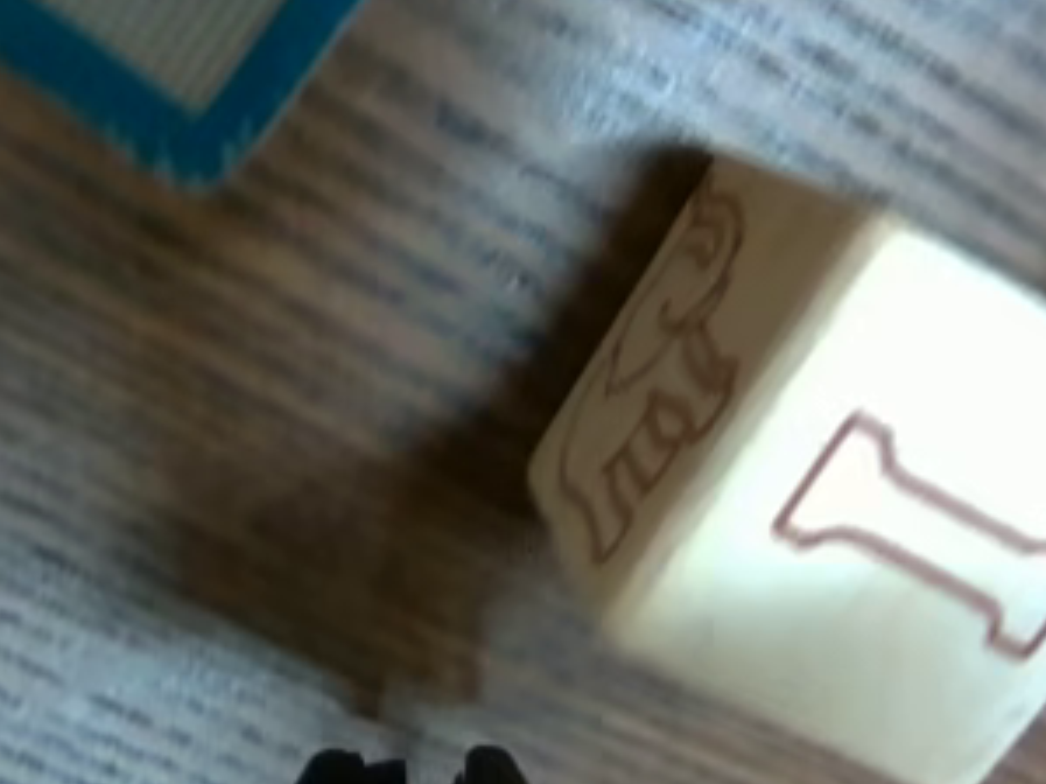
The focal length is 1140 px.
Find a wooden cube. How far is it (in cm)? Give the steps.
Location: (879, 477)
Edge pixels: (742, 704), (998, 274)
Apparent span = sqrt((998 - 742)^2 + (704 - 274)^2) = 500 px
Physical span: about 3.0 cm
Distance = focal length * physical span / apparent span = 1140 * 3.0 / 500 = 6.8 cm
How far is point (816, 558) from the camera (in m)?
0.07
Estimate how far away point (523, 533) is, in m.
0.10
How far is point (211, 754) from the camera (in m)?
0.11
